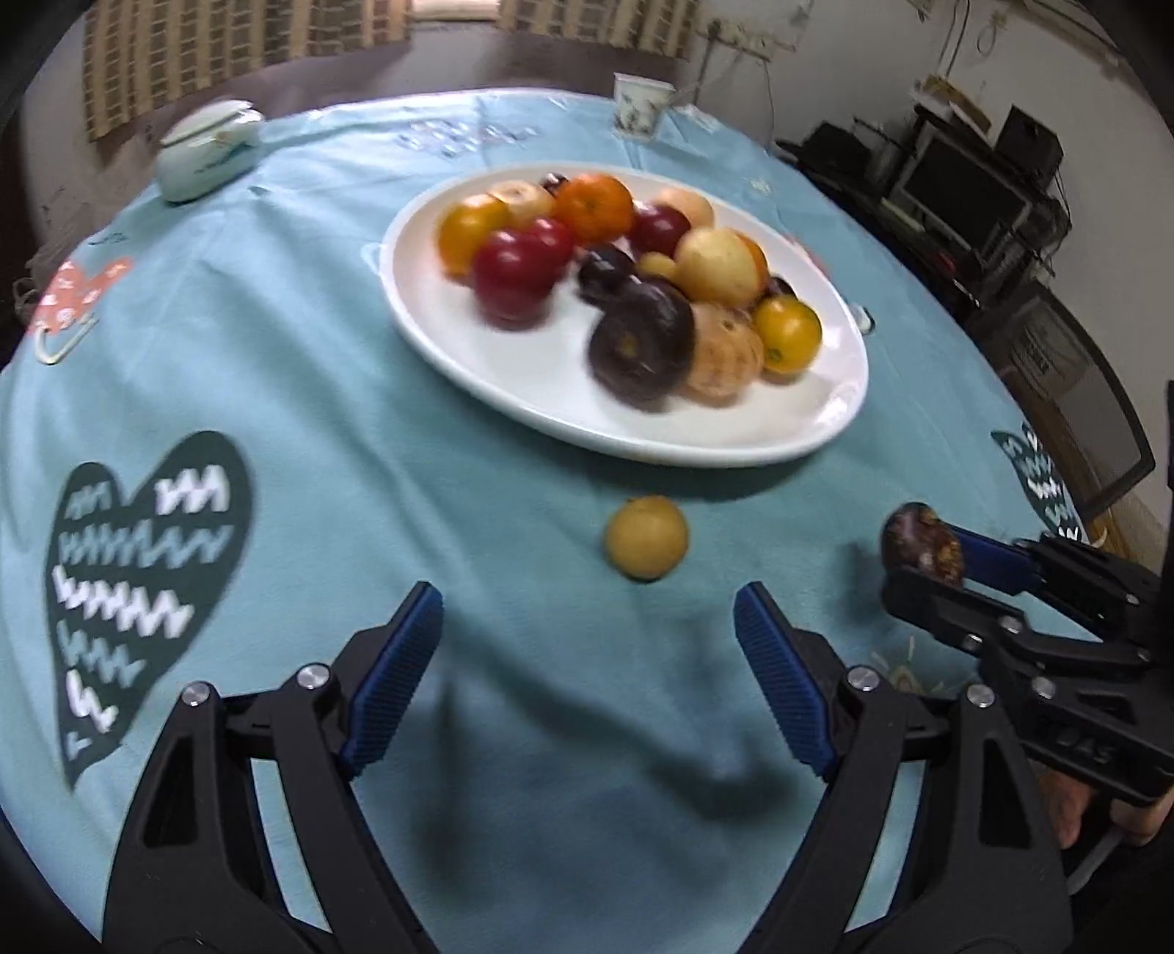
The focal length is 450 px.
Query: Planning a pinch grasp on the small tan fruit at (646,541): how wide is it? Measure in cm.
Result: 2.8
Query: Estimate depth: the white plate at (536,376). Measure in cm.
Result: 18.3
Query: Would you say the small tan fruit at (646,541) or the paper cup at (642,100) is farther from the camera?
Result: paper cup
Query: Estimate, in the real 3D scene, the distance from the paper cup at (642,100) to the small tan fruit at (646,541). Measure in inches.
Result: 20.6
